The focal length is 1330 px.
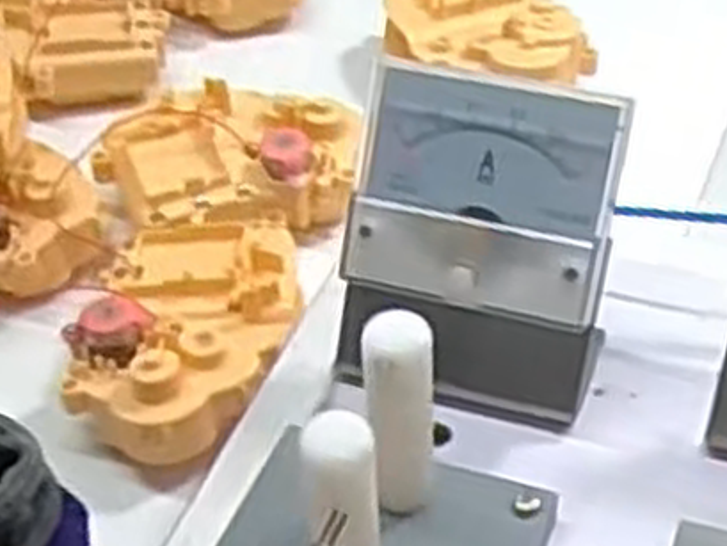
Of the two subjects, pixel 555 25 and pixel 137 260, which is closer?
pixel 137 260

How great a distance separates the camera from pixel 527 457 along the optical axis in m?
0.33

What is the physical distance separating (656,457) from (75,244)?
240 mm

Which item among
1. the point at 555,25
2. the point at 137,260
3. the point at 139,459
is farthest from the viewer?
the point at 555,25

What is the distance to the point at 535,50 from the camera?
1.812 feet

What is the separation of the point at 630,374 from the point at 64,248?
22.1 centimetres

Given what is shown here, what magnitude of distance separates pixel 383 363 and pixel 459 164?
0.07 metres

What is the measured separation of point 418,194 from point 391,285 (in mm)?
23

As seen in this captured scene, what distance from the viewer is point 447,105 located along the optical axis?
329 mm

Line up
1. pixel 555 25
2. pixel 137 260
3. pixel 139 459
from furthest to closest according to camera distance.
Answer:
pixel 555 25 → pixel 137 260 → pixel 139 459

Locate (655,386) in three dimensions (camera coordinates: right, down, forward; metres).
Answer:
(0.076, 0.030, 0.349)

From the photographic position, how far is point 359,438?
0.26 meters

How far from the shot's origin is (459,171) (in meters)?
0.33

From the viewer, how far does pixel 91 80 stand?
59.0 cm

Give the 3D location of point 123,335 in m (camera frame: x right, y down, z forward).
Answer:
(-0.076, 0.020, 0.422)

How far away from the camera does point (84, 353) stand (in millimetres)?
420

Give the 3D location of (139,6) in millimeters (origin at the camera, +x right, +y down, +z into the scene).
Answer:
(-99, -117, 602)

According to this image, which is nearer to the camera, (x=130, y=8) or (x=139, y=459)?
(x=139, y=459)

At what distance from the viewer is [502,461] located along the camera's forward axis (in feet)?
1.08

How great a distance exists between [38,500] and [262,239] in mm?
136

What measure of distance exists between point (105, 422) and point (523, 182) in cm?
16.4

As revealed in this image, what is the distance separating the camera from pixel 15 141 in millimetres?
479
